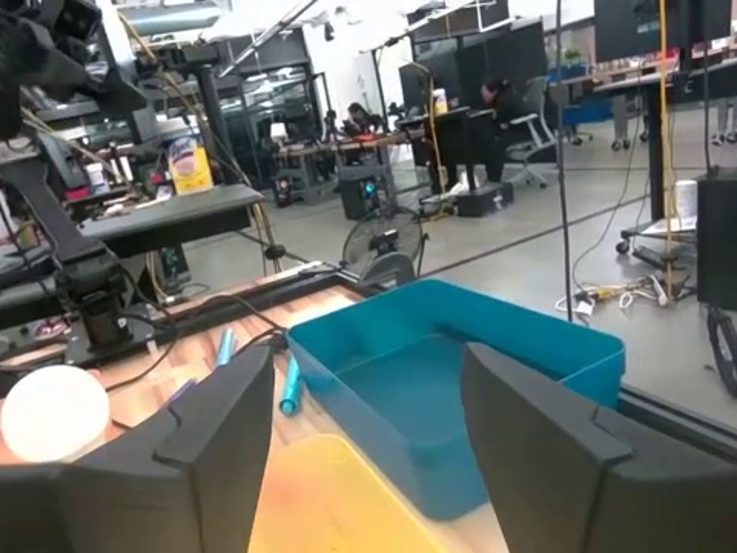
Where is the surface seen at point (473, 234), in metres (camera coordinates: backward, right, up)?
(-4.275, 0.869, 0.353)

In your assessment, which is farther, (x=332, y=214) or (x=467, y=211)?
(x=332, y=214)

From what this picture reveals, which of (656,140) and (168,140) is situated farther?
(656,140)

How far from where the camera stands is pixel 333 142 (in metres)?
5.729

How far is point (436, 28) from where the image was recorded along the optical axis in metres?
5.095

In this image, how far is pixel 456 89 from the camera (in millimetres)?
5058

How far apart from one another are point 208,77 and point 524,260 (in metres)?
2.594

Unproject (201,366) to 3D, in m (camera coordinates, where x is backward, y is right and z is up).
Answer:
(-0.614, -0.213, -0.114)

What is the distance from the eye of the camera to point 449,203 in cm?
512.7

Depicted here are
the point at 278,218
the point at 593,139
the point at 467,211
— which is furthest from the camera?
the point at 593,139

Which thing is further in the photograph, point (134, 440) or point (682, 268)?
point (682, 268)

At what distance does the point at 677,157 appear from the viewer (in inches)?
138.17

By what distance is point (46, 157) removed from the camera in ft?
2.464

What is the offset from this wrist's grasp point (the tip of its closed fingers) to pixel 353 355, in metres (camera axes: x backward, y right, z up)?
(-0.436, -0.018, -0.067)

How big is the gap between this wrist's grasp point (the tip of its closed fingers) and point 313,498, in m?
0.246

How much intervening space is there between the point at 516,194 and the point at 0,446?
5.383 m

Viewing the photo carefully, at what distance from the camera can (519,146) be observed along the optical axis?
201.34 inches

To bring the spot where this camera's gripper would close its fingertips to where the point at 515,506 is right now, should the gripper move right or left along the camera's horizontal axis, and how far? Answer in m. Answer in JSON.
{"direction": "right", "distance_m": 0.024}

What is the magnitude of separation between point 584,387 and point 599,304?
2.448m

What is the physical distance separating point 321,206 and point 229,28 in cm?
229.7

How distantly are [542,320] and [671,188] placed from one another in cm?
310.0

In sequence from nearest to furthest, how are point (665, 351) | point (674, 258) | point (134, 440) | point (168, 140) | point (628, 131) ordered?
point (134, 440)
point (168, 140)
point (665, 351)
point (674, 258)
point (628, 131)

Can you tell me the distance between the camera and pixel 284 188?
603.0cm

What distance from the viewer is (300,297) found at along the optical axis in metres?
0.812

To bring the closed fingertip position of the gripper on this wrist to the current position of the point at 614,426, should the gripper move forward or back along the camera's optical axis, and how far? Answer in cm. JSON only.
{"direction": "back", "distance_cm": 3.8}

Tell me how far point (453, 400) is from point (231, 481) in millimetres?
406

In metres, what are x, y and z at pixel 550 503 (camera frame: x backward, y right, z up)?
(-0.076, 0.027, -0.034)
